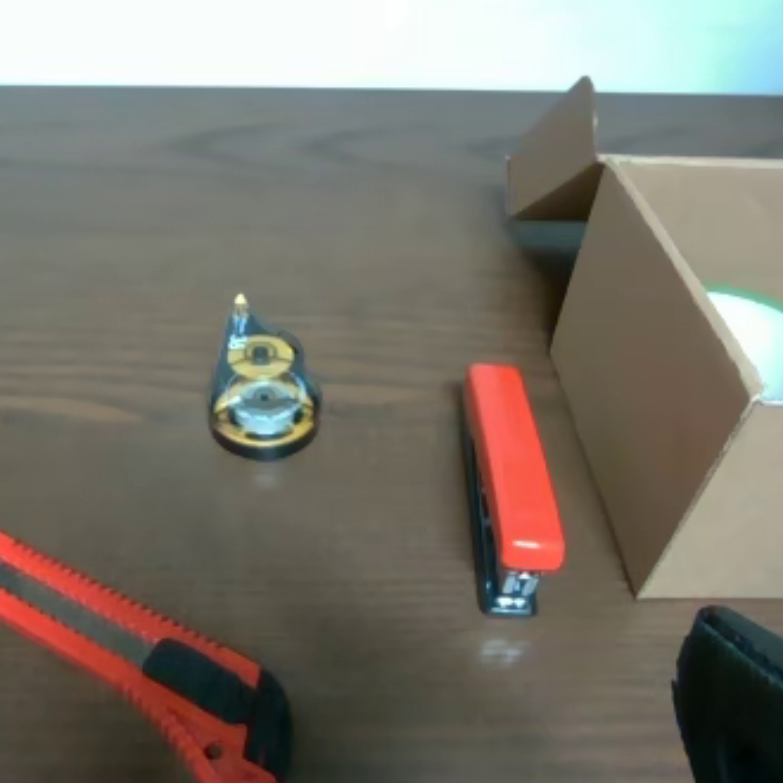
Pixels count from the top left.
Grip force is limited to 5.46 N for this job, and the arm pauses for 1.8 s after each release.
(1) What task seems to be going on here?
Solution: Putting stationery items into a box
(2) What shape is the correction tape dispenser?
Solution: Teardrop, with a pointed tip
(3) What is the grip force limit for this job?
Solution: The grip force limit is 5.46 N.
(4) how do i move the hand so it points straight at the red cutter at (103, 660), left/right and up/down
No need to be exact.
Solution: 0.07 metres left, 0.11 metres down
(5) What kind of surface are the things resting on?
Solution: A dark brown wooden tabletop
